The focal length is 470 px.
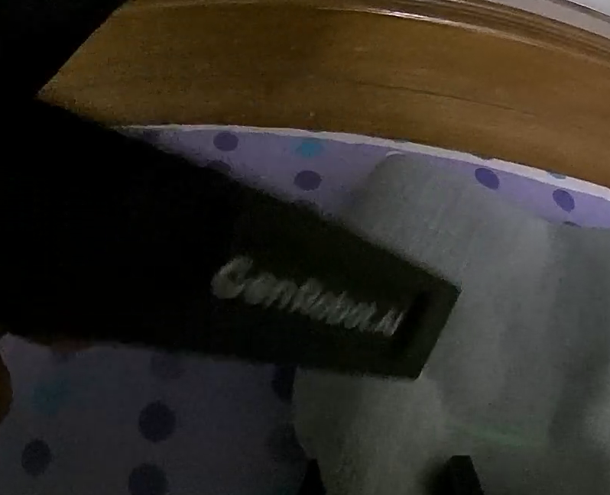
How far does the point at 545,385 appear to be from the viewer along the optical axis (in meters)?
0.124

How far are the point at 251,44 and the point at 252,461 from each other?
0.181 meters

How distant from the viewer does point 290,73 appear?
21.9 centimetres

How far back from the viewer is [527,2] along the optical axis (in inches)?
9.30

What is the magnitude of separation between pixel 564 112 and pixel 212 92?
0.176 meters

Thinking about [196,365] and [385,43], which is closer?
[196,365]

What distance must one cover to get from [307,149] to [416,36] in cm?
7.4

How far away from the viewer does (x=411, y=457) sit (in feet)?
0.351

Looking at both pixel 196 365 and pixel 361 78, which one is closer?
pixel 196 365

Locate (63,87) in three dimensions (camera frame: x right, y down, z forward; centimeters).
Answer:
(-13.6, -9.6, 23.0)

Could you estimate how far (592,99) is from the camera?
199 mm

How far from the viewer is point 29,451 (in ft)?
0.406

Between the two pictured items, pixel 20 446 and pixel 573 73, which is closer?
pixel 20 446

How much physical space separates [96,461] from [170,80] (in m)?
0.181

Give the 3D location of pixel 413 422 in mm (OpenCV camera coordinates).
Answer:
(28, 45, 113)

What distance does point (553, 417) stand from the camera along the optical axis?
0.384 feet

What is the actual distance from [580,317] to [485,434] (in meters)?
0.056

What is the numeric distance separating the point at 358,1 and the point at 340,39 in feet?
0.068

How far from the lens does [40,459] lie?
0.401 feet

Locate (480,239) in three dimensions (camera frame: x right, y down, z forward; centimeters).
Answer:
(6.1, -0.4, 15.8)

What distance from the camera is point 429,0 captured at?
19.8cm

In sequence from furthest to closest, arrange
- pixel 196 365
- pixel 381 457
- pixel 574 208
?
pixel 574 208 → pixel 196 365 → pixel 381 457

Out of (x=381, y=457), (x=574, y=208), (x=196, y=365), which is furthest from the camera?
(x=574, y=208)
